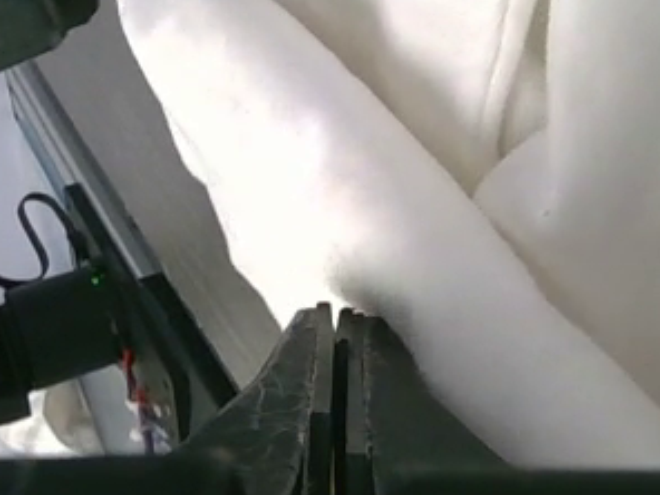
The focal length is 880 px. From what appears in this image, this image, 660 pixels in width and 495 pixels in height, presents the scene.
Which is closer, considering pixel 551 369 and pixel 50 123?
pixel 551 369

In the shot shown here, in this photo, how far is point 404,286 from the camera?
0.136 m

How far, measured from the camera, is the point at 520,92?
0.445 feet

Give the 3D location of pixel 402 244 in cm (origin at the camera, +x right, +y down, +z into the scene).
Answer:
(1.2, -0.1, 13.9)

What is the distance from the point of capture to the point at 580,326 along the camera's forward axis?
0.452ft

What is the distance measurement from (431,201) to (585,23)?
0.130ft

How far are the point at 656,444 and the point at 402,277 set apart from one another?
45mm

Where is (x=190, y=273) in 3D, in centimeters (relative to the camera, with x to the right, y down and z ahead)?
(-6.3, 1.1, 39.8)

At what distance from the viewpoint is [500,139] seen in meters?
0.143

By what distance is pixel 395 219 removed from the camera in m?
0.141

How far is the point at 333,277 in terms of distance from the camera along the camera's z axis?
154mm

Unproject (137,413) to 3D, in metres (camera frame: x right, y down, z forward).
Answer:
(-0.122, 0.105, 0.562)

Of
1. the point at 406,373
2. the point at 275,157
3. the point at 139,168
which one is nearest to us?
the point at 406,373

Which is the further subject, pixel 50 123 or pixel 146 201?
pixel 50 123

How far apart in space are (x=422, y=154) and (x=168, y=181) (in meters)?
0.249

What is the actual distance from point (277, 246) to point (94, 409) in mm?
638

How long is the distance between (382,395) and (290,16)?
3.98 inches

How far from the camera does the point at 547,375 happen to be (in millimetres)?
121

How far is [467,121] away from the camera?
0.145 metres

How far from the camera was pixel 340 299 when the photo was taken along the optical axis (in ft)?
0.503

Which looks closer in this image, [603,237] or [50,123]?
[603,237]

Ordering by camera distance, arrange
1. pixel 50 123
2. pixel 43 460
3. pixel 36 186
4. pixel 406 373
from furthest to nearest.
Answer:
pixel 36 186 > pixel 50 123 > pixel 406 373 > pixel 43 460

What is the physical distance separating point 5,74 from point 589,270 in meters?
0.708
